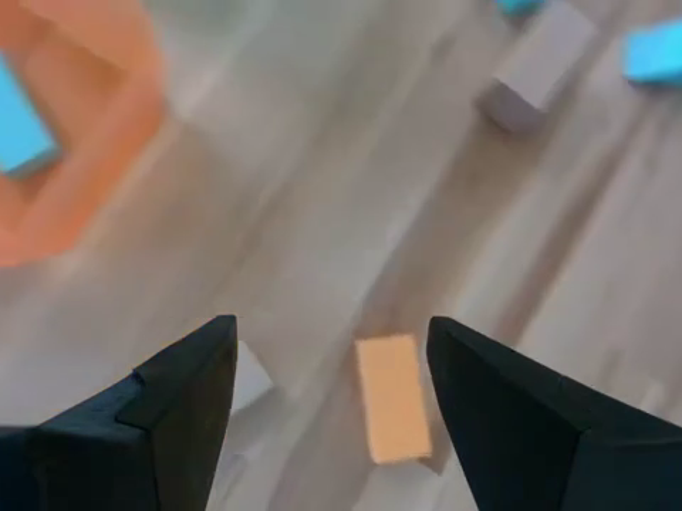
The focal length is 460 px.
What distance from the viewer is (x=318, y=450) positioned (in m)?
0.238

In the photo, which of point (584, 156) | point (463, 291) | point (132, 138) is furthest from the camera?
point (584, 156)

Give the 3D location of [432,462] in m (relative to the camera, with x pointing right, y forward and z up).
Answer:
(0.048, 0.248, -0.110)

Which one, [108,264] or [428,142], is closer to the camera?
[108,264]

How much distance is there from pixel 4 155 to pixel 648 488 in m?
0.264

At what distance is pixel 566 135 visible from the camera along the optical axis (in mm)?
282

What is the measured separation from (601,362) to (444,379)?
21.4cm

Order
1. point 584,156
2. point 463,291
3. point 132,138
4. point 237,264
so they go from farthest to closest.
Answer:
point 584,156 → point 463,291 → point 237,264 → point 132,138

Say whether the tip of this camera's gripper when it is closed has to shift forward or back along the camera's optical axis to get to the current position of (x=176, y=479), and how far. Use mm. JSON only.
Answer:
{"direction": "back", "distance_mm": 44}

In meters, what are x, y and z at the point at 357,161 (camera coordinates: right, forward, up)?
(0.008, 0.258, 0.052)

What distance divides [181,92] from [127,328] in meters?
0.130

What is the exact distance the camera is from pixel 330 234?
251 mm

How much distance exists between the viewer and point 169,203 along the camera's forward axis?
238 mm

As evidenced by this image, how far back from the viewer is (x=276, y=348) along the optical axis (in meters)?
0.240

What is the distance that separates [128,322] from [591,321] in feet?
0.835

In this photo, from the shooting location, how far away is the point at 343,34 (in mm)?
265

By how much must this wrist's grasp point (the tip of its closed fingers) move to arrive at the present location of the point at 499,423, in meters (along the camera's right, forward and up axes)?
(0.026, -0.031, -0.008)

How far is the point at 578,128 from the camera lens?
0.931 feet

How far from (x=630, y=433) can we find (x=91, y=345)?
0.232m

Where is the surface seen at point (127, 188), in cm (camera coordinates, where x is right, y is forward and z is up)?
(-11.4, 23.5, 3.6)

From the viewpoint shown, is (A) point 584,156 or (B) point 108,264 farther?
(A) point 584,156

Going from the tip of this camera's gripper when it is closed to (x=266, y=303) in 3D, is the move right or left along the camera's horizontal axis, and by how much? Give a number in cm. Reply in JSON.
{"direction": "left", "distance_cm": 4.0}

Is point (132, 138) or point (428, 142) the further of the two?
point (428, 142)

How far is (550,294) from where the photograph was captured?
27.0 cm

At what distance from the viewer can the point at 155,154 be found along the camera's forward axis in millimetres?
239

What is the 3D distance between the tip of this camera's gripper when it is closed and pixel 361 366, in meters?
0.133

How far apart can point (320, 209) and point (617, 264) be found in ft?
0.574
